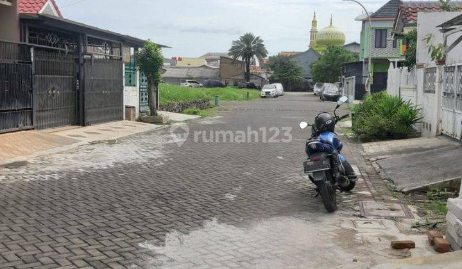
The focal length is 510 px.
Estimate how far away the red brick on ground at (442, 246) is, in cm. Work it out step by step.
Opposite edges: (432, 246), (450, 246)
Actual size ~ 17.5 cm
Size in the image = 450 - 432 = 18 px
Depth = focal length * actual size / size in the image = 510 * 17.5 / 18 = 495.8 cm
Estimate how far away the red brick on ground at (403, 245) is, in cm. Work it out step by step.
Opposite edges: (390, 245), (415, 244)
Actual size ~ 26.2 cm
Size in the image = sqrt((415 - 390)**2 + (245 - 244)**2) = 25 px
Depth = focal length * actual size / size in the image = 510 * 26.2 / 25 = 534.5 cm
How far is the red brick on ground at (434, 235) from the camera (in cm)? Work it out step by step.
Opposite edges: (428, 241), (440, 232)
Actual size ~ 15.9 cm
Size in the image = sqrt((440 - 428)**2 + (241 - 232)**2) = 15 px
Depth = focal length * actual size / size in the image = 510 * 15.9 / 15 = 540.6 cm
